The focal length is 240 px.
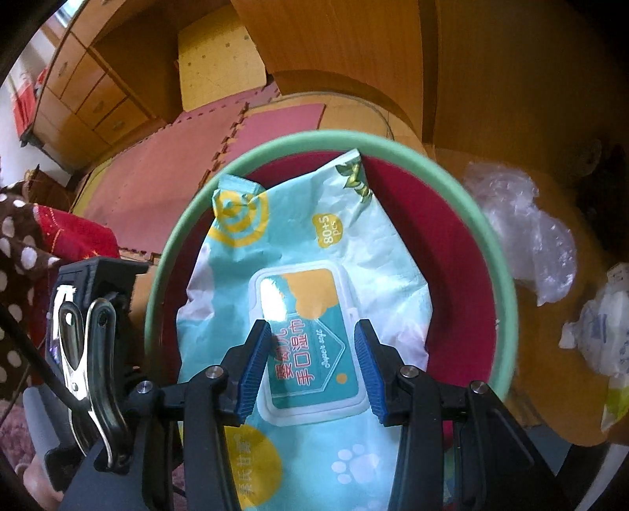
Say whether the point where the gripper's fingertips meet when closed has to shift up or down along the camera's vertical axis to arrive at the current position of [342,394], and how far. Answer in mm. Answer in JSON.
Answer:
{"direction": "down", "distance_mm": 30}

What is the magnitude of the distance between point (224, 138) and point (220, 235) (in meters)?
0.608

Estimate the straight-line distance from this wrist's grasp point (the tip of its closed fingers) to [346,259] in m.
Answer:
0.045

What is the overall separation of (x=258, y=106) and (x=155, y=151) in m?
0.482

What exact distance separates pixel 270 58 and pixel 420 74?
0.501 m

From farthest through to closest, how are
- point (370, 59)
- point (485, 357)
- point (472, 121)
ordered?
point (370, 59)
point (472, 121)
point (485, 357)

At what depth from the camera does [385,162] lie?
13.6cm

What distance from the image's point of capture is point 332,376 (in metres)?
0.115

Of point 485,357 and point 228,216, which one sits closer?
point 485,357

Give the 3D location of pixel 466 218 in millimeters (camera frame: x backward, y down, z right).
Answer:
(-114, -25, 84)

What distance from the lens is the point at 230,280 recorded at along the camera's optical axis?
148 mm

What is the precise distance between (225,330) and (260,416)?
0.187 ft

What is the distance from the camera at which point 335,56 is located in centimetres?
38.2

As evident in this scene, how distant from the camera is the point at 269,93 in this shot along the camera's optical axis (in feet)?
2.136

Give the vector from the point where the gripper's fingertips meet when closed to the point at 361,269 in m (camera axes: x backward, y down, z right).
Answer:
(-0.010, -0.033, 0.026)

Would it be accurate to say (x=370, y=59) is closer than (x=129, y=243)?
Yes

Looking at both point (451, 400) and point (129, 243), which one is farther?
point (129, 243)

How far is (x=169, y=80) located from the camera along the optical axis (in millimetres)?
698

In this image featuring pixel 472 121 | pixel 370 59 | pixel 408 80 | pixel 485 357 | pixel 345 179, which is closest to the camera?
pixel 485 357

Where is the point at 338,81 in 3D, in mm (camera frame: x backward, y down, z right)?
(-506, -485, 62)

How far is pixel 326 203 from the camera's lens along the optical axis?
0.474ft

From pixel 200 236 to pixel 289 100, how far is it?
63.1 cm

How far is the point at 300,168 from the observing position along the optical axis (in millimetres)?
160

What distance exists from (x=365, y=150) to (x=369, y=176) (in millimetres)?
18

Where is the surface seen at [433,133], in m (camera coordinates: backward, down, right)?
(-0.264, -0.176, 0.159)

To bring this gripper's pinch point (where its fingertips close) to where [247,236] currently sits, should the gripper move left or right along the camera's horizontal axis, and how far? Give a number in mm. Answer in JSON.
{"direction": "left", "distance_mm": 44}

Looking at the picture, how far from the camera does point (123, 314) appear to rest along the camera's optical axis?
79 mm
